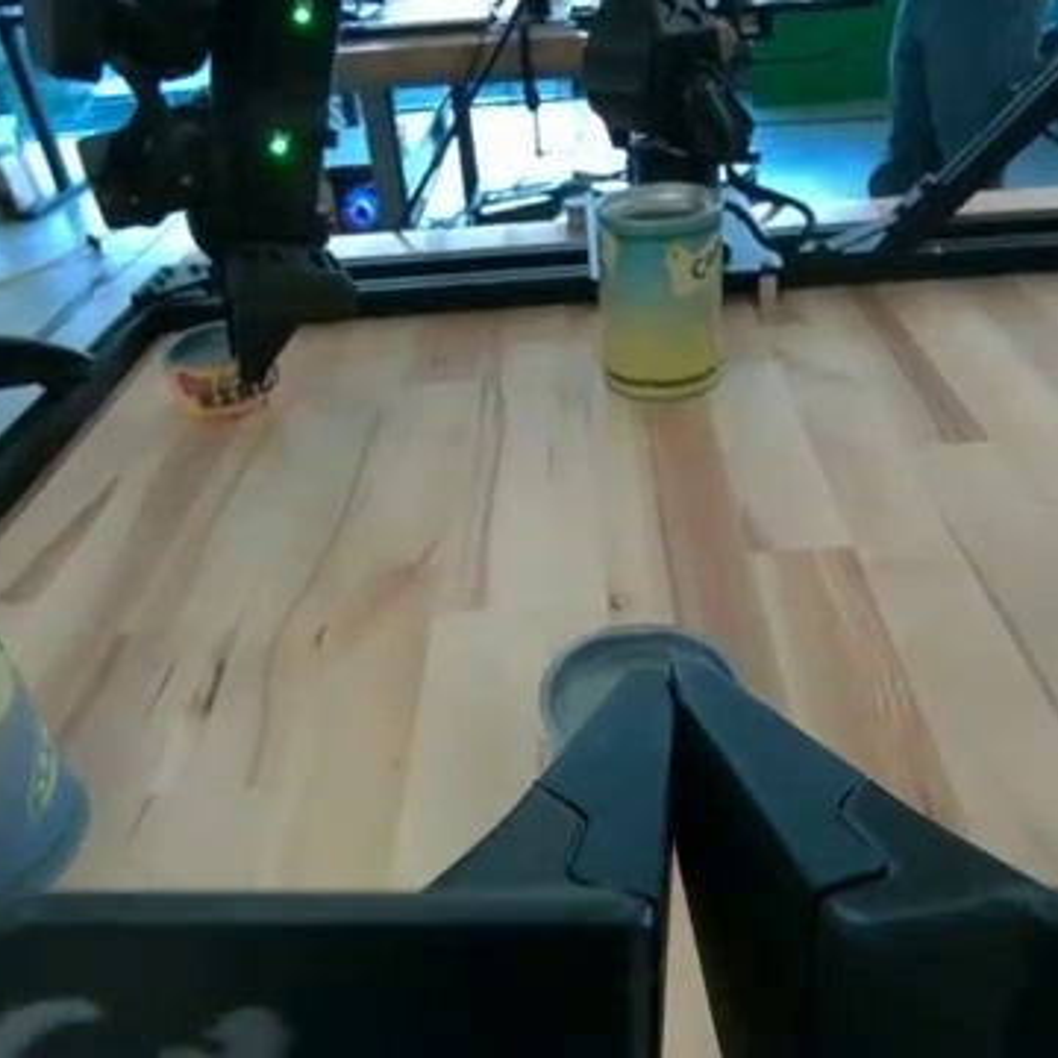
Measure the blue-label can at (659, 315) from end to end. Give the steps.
True span: about 11.3 cm
Endpoints: (659, 183), (659, 398)
Span in pixels = 398 - 183 = 215 px
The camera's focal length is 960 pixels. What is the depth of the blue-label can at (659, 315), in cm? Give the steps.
Distance from the camera = focal length * true span / span in pixels = 960 * 11.3 / 215 = 50.5 cm
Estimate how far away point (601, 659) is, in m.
0.314
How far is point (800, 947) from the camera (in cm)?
6.2
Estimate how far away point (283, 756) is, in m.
0.329
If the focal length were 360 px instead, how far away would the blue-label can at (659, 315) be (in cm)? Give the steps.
Distance from the camera = focal length * true span / span in pixels = 360 * 11.3 / 215 = 18.9 cm
